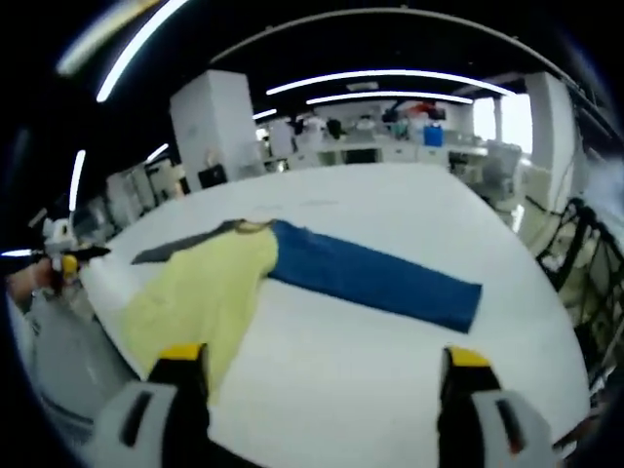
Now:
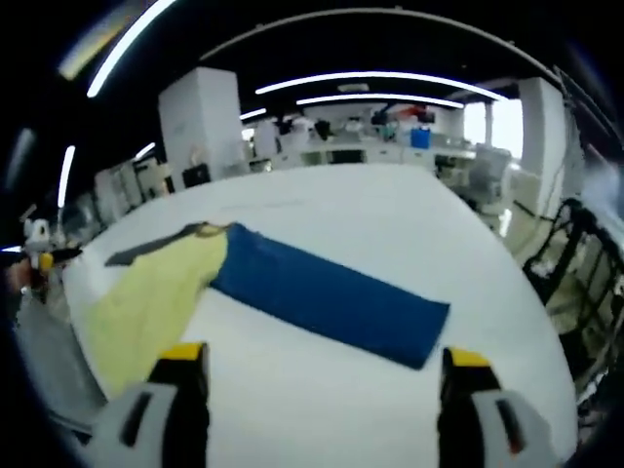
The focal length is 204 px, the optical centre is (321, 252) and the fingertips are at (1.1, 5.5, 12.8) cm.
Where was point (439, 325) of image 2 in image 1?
[474, 302]
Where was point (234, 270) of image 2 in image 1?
[291, 262]
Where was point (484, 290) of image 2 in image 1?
[505, 275]
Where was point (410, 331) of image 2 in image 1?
[452, 308]
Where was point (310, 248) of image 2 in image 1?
[358, 240]
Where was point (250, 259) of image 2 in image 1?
[305, 252]
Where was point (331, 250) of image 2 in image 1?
[377, 242]
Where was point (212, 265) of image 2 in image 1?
[265, 258]
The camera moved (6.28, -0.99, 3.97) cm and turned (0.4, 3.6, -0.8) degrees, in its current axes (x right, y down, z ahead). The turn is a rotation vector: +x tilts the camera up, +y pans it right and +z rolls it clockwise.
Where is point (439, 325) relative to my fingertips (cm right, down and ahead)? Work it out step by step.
Same point in image 1: (474, 302)
Lens distortion: significant, but it mostly cancels in the depth
Without the rotation = (474, 302) rotated by (-0.4, -3.6, 0.8) degrees = (454, 303)
Shift in y = 303 - 325 = -22 px
Pixels from centre = 303 - 252 = 51 px
Depth = (focal length * move down - pixels from centre * move ahead) / shift = (204 * (-0.99) - 51 * 3.97) / (-22) = (-201.96 - 202.47) / (-22) = -404.43 / (-22) = 18.4 cm
Right of the camera ≈ 12.6 cm
Down from the camera ≈ 7.8 cm
Offset = (right, down, depth) - fingertips = (12.6, 7.8, 18.4) - (1.1, 5.5, 12.8) = (11.5, 2.3, 5.6) cm
Between the fingers? no
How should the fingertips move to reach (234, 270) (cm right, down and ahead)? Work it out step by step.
Same point in image 1: (291, 262)
Lens distortion: too large to triangulate
Depth ≈ 30.2 cm
Right of the camera ≈ -13.9 cm
Down from the camera ≈ 2.8 cm
Offset = (right, down, depth) - fingertips = (-13.9, 2.8, 30.2) - (1.1, 5.5, 12.8) = (-15.0, -2.7, 17.4) cm
Between the fingers? no
